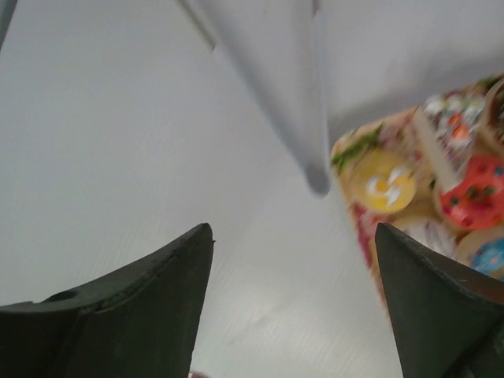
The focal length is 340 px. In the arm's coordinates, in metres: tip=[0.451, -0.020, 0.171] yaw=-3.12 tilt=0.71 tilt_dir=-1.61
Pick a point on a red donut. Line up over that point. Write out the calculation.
Red donut: at (478, 204)
Spot straight below the gripper: (286, 178)
Offset right in the picture ≈ 0.161 m
Offset up in the picture ≈ -0.018 m
Picture right, in the arm's axes = (cos(yaw), sin(yaw)) = (cos(-3.12), sin(-3.12)) = (-1.000, -0.022)
Picture up, in the arm's axes = (-sin(yaw), cos(yaw)) = (0.022, -1.000)
Move = offset right × picture right + offset up × picture up = 0.161 × (-1.000, -0.022) + (-0.018) × (0.022, -1.000) = (-0.161, 0.014) m
New position = tip + move = (0.451, -0.020) + (-0.161, 0.014) = (0.290, -0.006) m
Length of the move = √((-0.161)² + 0.014²) = 0.162 m
Already lined up (within 0.02 m)? 0.162 ≥ 0.02, so no
